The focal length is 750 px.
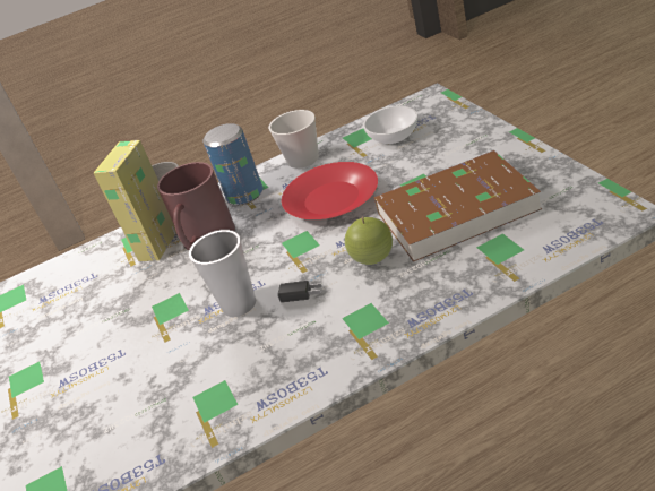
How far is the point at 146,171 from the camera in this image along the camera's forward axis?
1161 mm

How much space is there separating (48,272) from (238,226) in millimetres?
322

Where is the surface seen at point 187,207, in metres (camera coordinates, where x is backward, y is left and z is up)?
(-1.126, 0.209, 0.057)

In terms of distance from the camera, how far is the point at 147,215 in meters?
1.159

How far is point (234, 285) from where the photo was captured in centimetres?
99.8

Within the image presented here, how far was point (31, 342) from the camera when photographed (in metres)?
1.103

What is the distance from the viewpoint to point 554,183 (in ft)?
3.586

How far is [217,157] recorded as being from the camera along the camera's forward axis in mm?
1200

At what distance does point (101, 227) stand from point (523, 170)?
6.651 feet

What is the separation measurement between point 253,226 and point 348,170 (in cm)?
18.2

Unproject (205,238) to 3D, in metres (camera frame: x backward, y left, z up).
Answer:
(-1.017, 0.164, 0.010)

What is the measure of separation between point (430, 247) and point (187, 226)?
37.5cm

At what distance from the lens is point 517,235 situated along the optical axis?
102.2cm

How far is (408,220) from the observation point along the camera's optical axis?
1058 mm

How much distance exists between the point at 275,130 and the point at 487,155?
37.7 cm

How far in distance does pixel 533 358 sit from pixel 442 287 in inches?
37.21

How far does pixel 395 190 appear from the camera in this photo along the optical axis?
1.124 meters

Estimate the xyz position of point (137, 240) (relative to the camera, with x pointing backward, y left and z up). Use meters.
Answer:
(-1.168, 0.292, 0.008)
